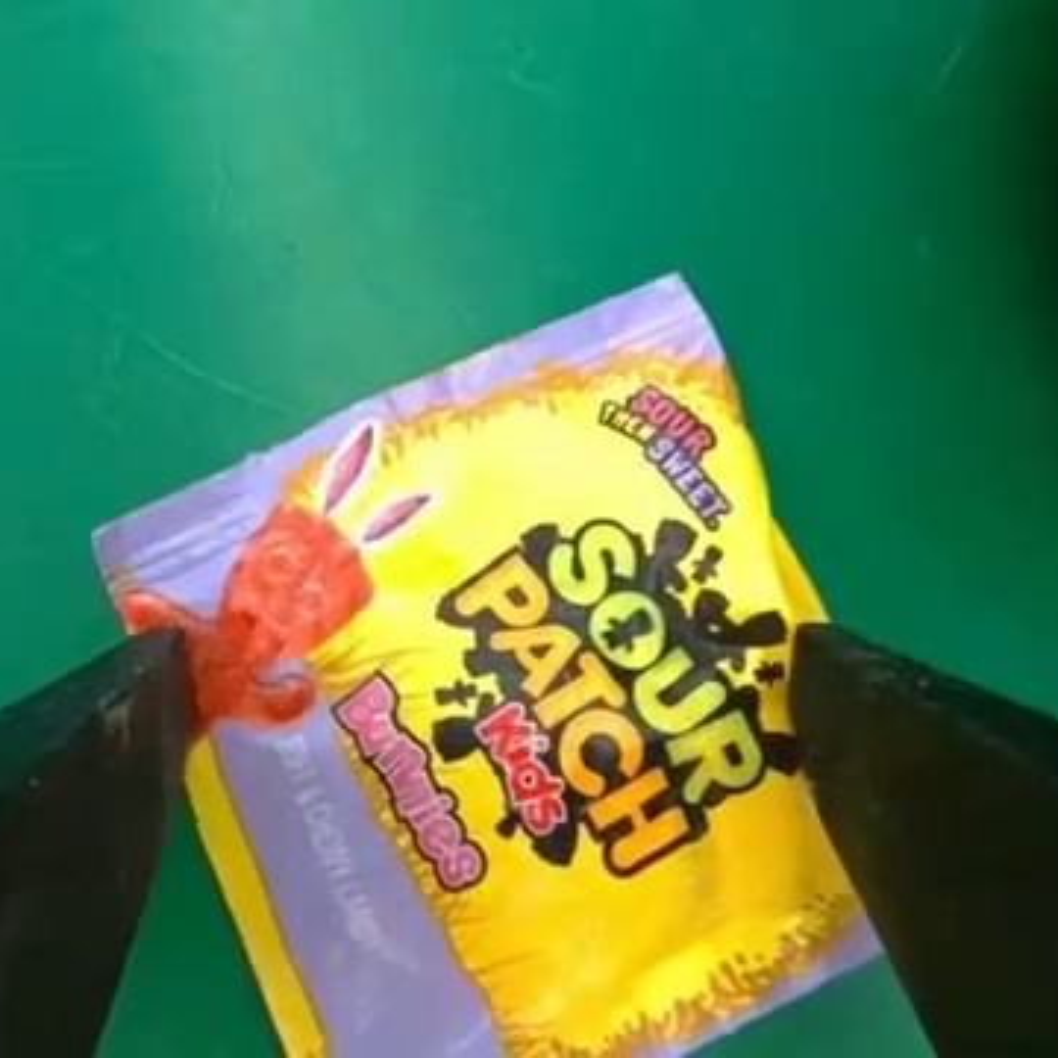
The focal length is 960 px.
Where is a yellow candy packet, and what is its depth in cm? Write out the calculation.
Location: (486, 589)
Opposite edges: (205, 845), (819, 607)
Apparent span = √((819 - 205)² + (845 - 607)²) = 659 px
Actual span ≈ 7.6 cm
Distance = focal length × actual span / apparent span = 960 × 7.6 / 659 = 11.1 cm
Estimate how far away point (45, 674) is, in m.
0.105
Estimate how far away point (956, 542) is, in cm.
11.9
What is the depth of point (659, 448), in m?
0.113
